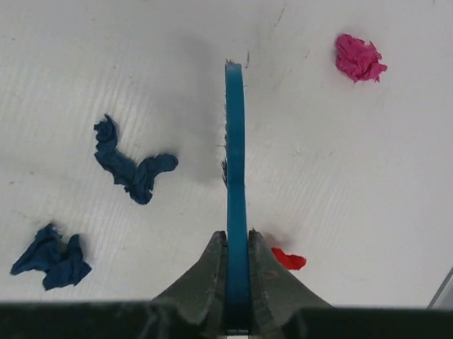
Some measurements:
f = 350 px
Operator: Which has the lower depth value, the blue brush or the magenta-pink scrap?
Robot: Closer: the blue brush
